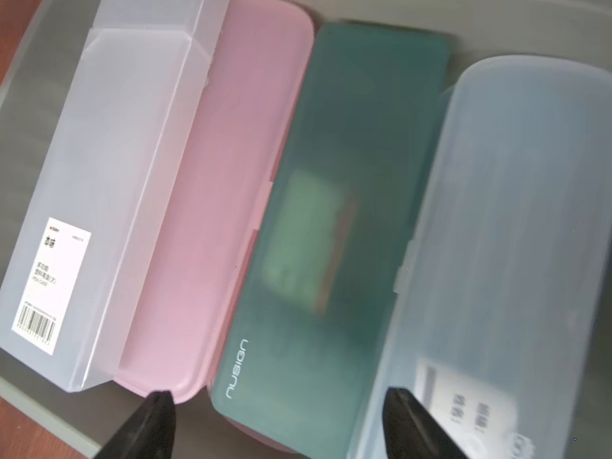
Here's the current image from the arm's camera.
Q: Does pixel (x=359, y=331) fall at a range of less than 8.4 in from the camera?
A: yes
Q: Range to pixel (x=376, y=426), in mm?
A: Pixel (x=376, y=426) sits about 159 mm away.
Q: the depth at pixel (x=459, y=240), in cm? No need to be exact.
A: Estimated at 17 cm.
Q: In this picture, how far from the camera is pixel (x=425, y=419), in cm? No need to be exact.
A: That's 8 cm.
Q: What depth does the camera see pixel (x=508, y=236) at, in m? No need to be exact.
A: Maybe 0.16 m.
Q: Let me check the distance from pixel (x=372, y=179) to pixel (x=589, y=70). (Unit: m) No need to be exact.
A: Looks like 0.11 m.
